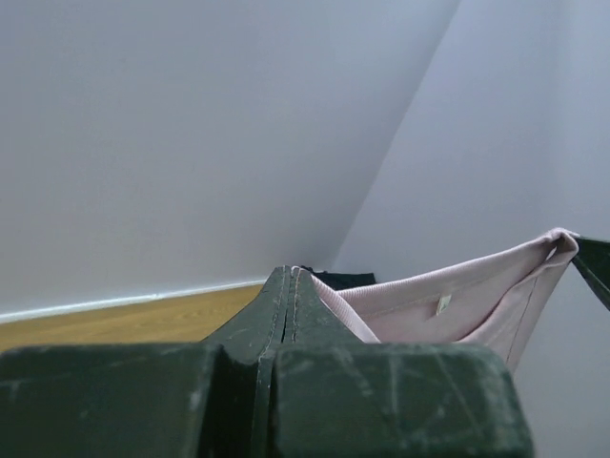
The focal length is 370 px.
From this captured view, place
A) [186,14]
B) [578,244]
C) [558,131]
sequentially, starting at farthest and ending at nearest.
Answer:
1. [558,131]
2. [186,14]
3. [578,244]

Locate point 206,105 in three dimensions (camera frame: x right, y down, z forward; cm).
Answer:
(-17.9, -22.7, 65.6)

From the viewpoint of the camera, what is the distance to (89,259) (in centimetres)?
71.6

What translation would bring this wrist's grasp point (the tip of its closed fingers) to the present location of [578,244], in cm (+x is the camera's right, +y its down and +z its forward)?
(22.6, -0.8, 15.1)

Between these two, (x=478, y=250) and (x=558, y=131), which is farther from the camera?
(x=478, y=250)

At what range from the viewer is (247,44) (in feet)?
2.059

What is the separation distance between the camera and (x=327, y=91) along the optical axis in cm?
78.1

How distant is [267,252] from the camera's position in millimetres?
998

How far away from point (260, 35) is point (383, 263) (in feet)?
2.214

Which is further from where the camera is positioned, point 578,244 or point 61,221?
point 61,221

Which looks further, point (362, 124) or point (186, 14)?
point (362, 124)

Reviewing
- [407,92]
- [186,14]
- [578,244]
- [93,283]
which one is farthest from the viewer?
[407,92]

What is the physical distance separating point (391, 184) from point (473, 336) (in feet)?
2.579

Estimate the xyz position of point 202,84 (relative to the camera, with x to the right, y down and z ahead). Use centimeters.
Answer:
(-17.8, -25.3, 62.8)

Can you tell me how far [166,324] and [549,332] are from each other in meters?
0.778

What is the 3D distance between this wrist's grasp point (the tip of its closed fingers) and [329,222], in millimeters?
924

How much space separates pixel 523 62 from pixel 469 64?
0.118 metres

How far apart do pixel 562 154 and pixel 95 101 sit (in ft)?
2.672

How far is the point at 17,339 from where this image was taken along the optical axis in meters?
0.630

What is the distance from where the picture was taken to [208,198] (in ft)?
2.581

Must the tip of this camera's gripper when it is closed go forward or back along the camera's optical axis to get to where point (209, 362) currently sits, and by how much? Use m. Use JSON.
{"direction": "back", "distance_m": 0.112}

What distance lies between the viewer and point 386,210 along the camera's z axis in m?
1.046

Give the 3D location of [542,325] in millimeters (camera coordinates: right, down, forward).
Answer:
(477, 185, 749)

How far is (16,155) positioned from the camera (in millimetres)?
545

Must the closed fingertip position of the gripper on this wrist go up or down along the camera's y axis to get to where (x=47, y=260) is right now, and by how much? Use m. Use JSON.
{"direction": "down", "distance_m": 0.030}

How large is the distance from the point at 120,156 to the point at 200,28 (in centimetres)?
24.7

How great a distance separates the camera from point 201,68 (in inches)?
23.98
